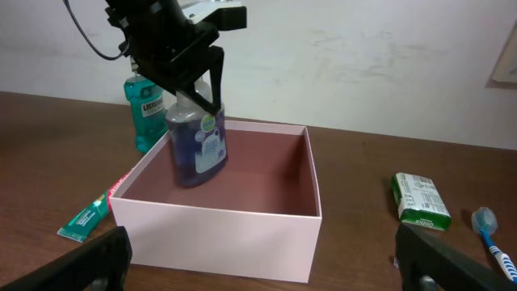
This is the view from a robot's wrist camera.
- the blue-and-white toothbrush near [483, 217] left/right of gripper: Right
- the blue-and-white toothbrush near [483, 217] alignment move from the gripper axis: Right 29 cm and down 15 cm
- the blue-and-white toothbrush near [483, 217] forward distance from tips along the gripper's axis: 20 cm
